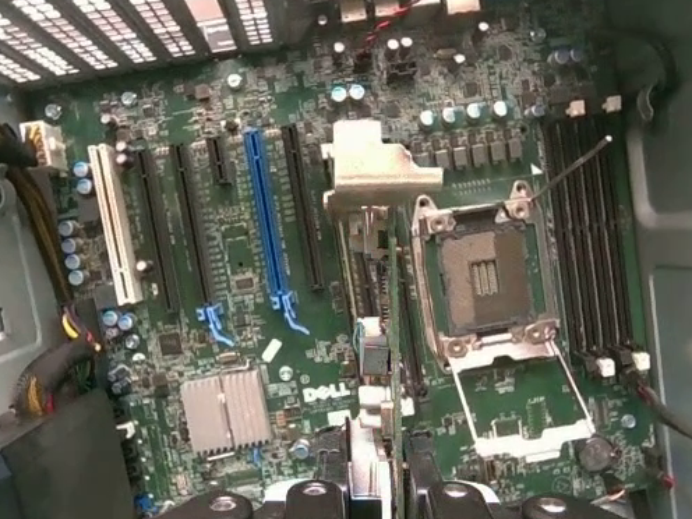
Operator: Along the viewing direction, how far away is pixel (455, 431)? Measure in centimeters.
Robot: 31.6 cm
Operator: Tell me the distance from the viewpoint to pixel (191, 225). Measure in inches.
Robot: 11.7 in
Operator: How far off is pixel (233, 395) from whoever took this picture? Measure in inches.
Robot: 11.9 in
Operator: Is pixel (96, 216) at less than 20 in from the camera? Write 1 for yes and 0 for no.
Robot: 1
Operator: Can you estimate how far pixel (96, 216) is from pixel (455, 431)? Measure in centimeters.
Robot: 23.6 cm
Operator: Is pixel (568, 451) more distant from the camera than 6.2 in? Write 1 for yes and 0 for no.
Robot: 1
